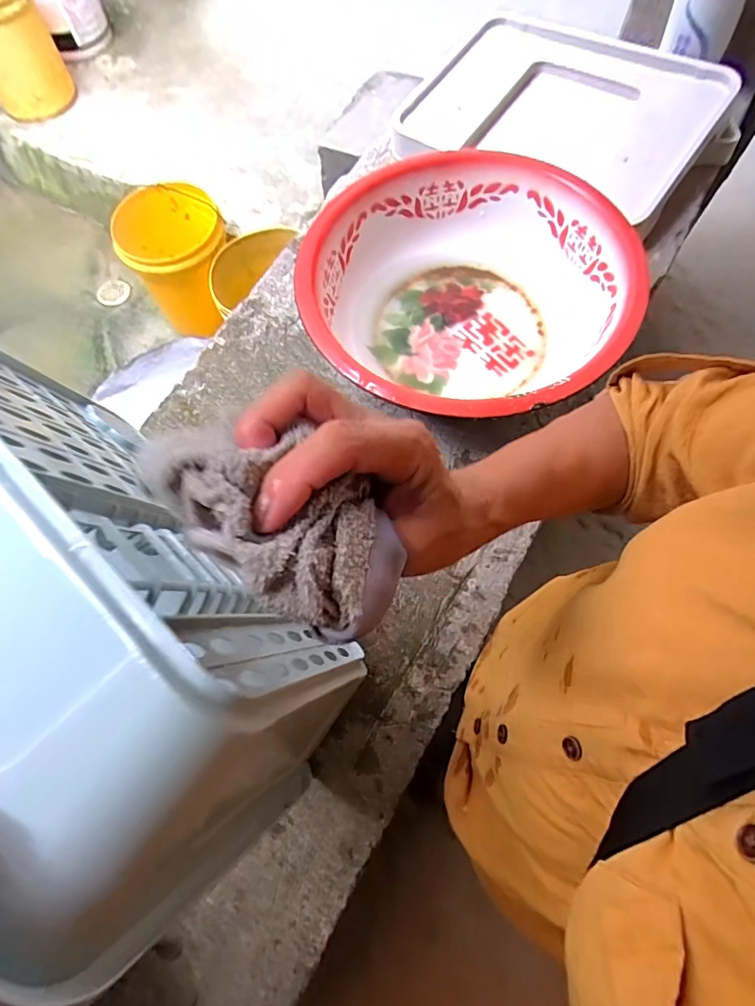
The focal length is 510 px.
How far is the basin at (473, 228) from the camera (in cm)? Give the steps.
Endpoints: (293, 283), (650, 283)
Real span ~ 40.2 cm
Apparent span = 650 - 293 = 357 px
Distance = focal length * real span / apparent span = 510 * 40.2 / 357 = 57.4 cm
